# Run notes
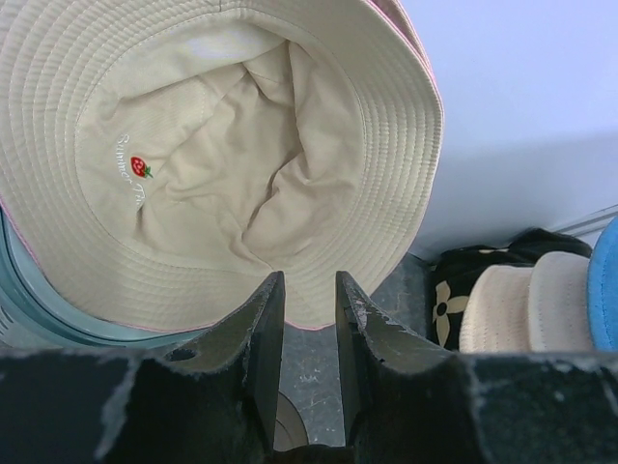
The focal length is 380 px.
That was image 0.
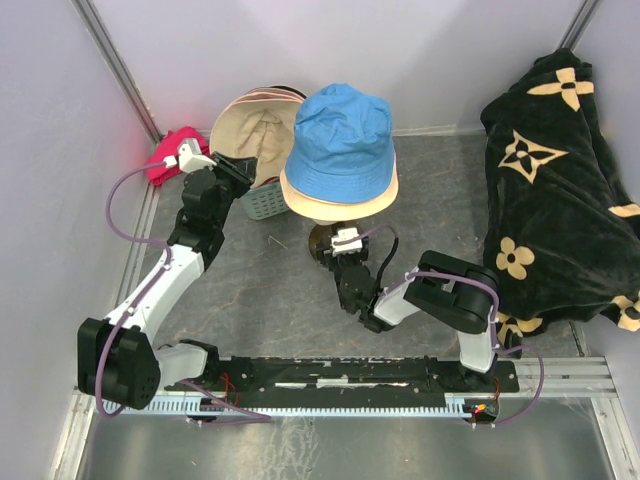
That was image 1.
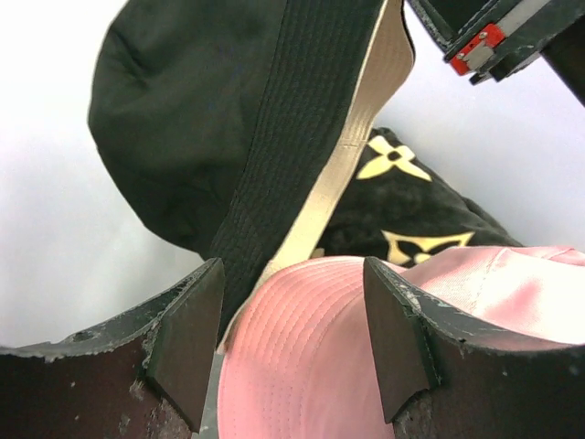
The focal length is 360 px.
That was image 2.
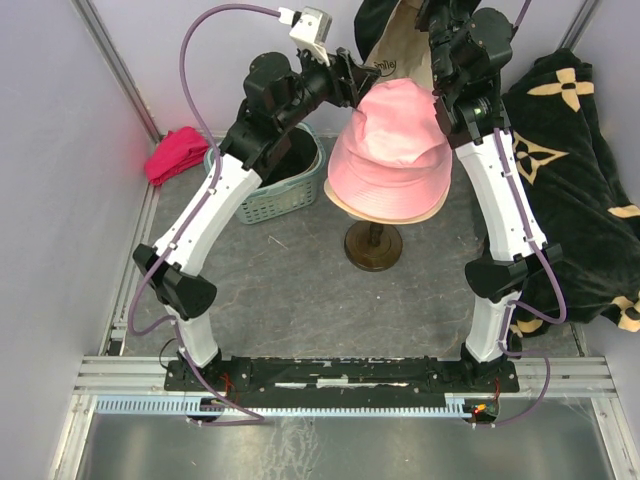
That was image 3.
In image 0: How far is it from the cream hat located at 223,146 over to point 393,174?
About 14.6 cm.
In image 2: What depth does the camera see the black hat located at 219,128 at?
About 17.1 cm.
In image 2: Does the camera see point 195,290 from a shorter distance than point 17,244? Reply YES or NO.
YES.
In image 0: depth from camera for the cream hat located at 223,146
About 32.5 cm.
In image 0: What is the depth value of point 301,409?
About 47.3 cm.
